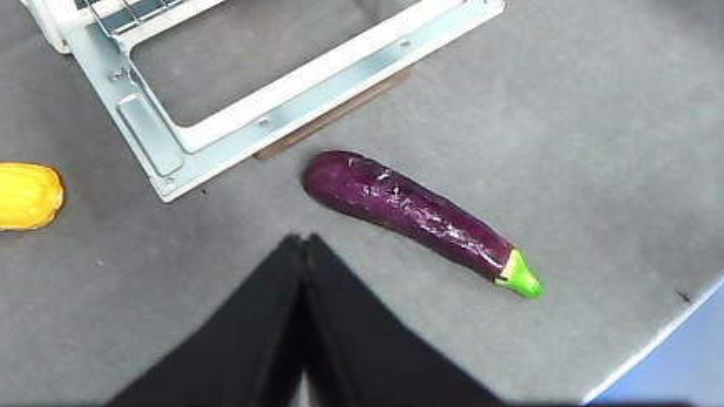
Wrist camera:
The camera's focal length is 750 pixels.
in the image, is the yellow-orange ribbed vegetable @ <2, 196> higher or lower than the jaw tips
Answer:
Higher
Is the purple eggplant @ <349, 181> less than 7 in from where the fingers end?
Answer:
No
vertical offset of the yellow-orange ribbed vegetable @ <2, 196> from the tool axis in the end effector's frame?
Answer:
0.158 m down
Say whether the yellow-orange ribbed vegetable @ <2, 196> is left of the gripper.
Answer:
Yes
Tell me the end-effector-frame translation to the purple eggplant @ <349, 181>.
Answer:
0.031 m right, 0.150 m down, 0.346 m forward
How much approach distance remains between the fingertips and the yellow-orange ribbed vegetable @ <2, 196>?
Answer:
0.339 m
